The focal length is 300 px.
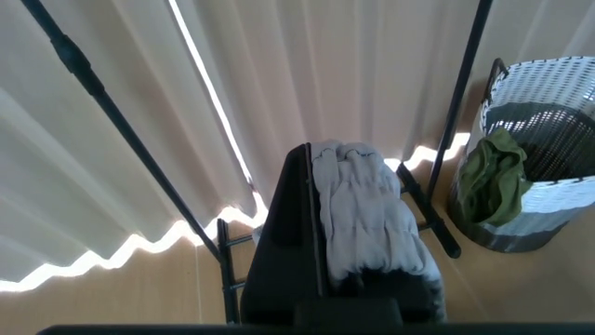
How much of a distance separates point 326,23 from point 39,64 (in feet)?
2.11

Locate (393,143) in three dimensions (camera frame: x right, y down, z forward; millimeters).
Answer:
(373, -80, 1168)

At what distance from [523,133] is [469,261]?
47.4 centimetres

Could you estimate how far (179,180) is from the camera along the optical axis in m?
0.99

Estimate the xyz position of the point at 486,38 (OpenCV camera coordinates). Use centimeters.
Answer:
(57.7, -38.0, 92.3)

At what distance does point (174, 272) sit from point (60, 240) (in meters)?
0.39

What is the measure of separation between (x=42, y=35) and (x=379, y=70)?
0.82 meters

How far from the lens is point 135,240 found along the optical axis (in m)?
1.18

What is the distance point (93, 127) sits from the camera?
78.1cm

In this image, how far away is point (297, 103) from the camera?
0.90m

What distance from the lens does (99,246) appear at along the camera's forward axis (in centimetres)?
110.2

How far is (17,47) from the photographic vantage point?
60.4cm

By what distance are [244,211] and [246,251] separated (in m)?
0.15

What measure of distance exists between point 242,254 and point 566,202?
0.95m

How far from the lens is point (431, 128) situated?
116.7 cm

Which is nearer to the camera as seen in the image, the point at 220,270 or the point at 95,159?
the point at 95,159

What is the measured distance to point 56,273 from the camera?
1165 millimetres

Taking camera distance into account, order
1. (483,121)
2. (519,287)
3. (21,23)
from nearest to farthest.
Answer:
(21,23)
(483,121)
(519,287)

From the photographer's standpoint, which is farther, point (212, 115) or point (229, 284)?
point (229, 284)

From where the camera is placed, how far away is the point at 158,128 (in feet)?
2.77

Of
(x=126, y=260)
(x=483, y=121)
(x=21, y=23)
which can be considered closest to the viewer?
(x=21, y=23)

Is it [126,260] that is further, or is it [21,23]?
[126,260]

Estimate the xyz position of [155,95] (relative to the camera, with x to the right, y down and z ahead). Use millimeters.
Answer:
(-362, -180, 792)
